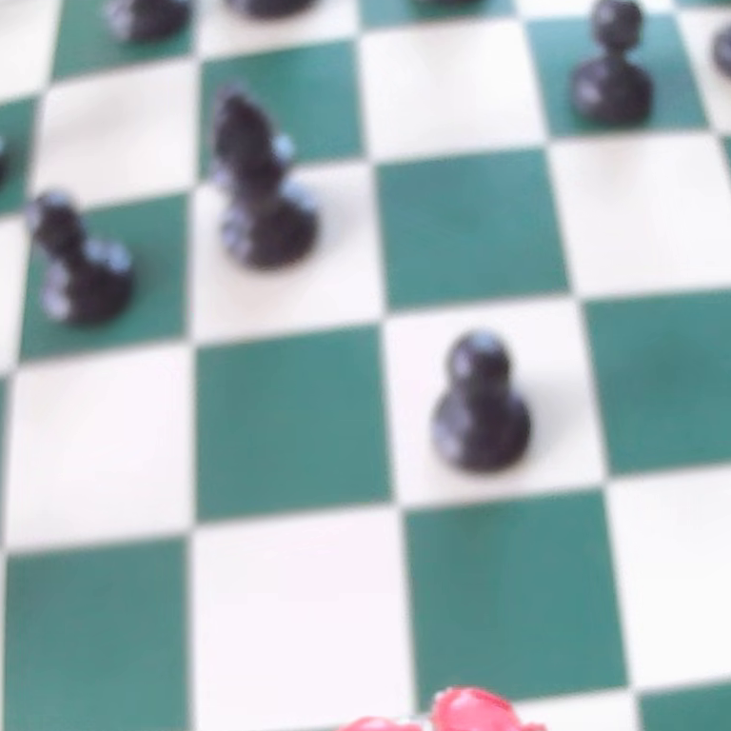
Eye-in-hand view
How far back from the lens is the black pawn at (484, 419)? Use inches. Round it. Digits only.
8

